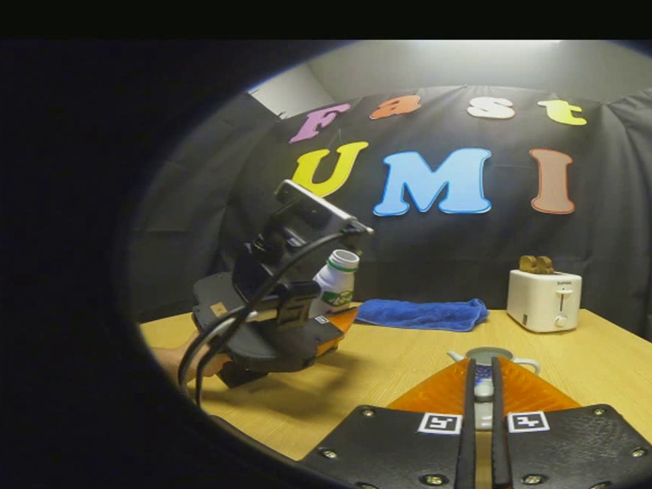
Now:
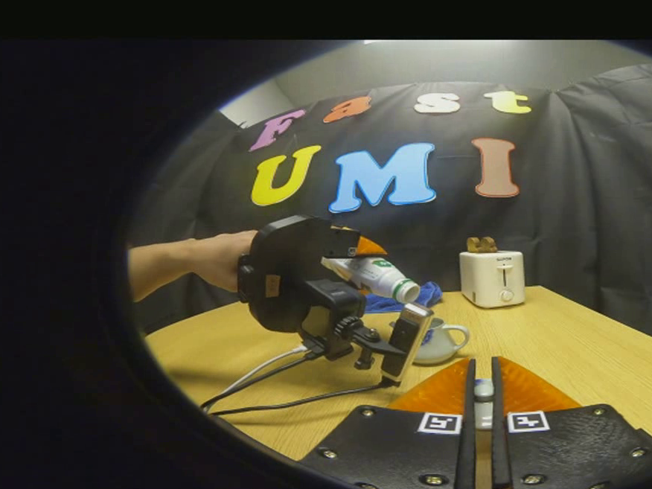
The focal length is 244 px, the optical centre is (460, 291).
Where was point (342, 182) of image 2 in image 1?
[390, 184]
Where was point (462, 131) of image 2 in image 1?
[518, 139]
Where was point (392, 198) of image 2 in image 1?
[443, 205]
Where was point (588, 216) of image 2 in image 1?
[643, 240]
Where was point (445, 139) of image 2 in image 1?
[501, 147]
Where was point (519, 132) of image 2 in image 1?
[575, 144]
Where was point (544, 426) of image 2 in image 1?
on the gripper
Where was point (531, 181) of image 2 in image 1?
[587, 198]
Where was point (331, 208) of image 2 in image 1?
[376, 210]
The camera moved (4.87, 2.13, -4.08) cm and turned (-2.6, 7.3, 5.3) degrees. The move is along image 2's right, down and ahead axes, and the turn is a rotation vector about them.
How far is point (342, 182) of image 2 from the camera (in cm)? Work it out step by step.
In image 1: (390, 184)
Lens distortion: too large to triangulate
Estimated depth ~ 64.4 cm
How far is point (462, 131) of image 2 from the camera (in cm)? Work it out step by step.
In image 1: (518, 139)
Lens distortion: too large to triangulate
Estimated depth ~ 67.0 cm
